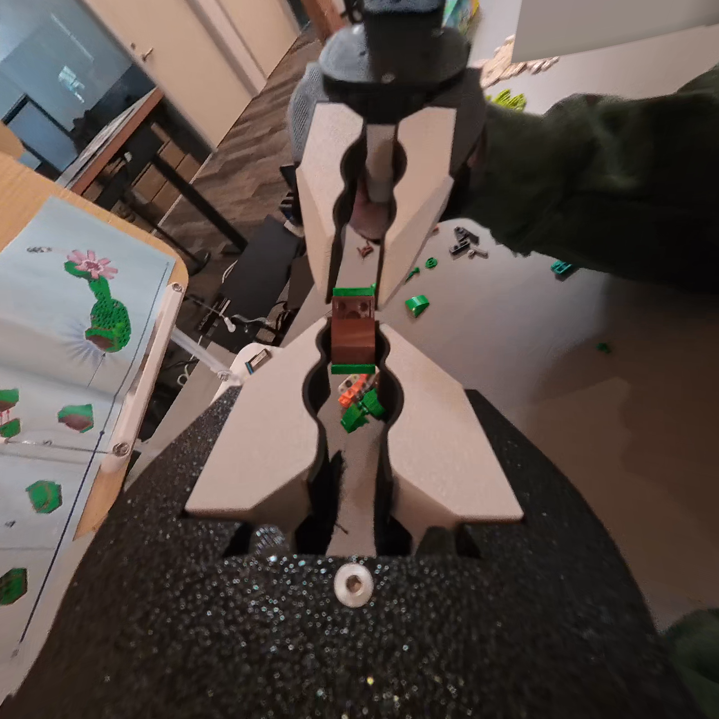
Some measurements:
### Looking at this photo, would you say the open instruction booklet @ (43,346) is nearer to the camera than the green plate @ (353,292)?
No

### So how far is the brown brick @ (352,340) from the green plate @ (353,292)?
19 mm

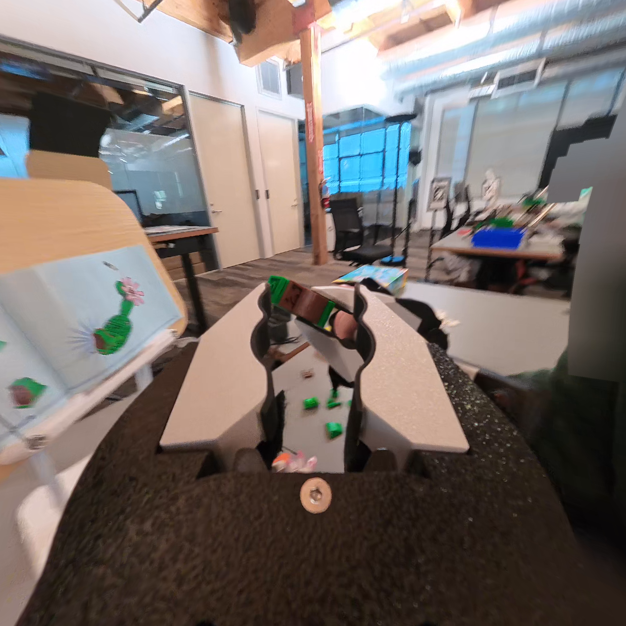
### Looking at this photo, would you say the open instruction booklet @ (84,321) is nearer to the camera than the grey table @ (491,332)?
Yes

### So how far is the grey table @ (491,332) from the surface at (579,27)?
5608 mm

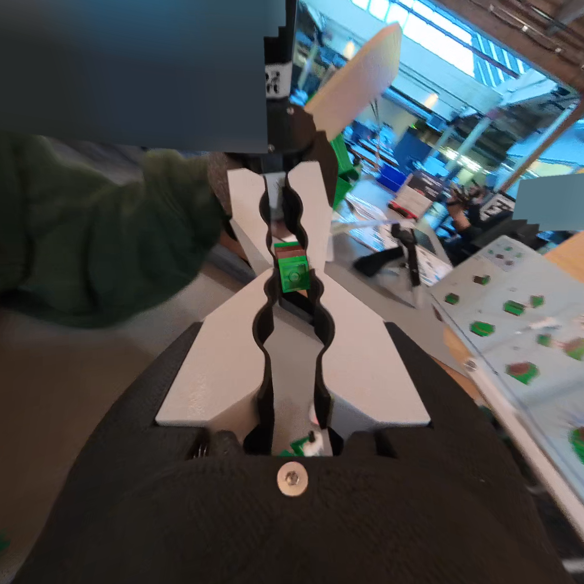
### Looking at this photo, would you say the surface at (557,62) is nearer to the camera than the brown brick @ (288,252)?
No

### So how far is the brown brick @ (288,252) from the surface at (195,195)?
151 mm

